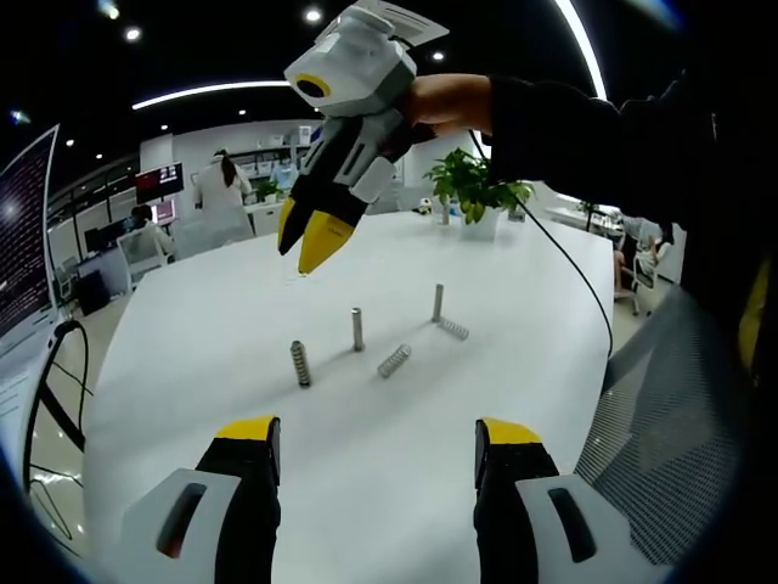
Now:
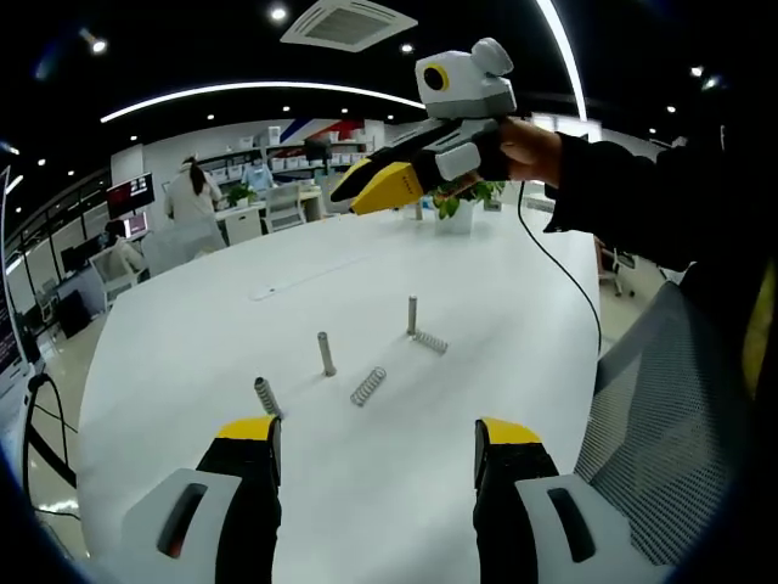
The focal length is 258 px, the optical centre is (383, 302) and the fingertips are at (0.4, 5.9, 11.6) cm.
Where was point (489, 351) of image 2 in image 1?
[507, 343]
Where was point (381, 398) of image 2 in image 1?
[405, 374]
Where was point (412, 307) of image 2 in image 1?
[438, 294]
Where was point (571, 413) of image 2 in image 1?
[579, 407]
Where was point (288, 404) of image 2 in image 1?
[317, 373]
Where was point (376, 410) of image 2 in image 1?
[399, 386]
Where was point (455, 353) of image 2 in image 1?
[475, 341]
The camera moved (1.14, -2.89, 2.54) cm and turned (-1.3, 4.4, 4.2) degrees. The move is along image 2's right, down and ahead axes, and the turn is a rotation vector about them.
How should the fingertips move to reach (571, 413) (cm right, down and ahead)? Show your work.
In image 1: (579, 407)
Lens distortion: too large to triangulate
Depth ≈ 21.3 cm
Right of the camera ≈ 21.2 cm
Down from the camera ≈ 12.4 cm
Offset = (right, down, depth) - fingertips = (21.2, 12.4, 21.3) - (0.4, 5.9, 11.6) = (20.8, 6.5, 9.7) cm
Between the fingers? no
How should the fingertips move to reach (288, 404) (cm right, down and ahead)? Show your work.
In image 1: (317, 373)
Lens distortion: too large to triangulate
Depth ≈ 25.9 cm
Right of the camera ≈ -10.7 cm
Down from the camera ≈ 11.4 cm
Offset = (right, down, depth) - fingertips = (-10.7, 11.4, 25.9) - (0.4, 5.9, 11.6) = (-11.1, 5.5, 14.3) cm
Between the fingers? no
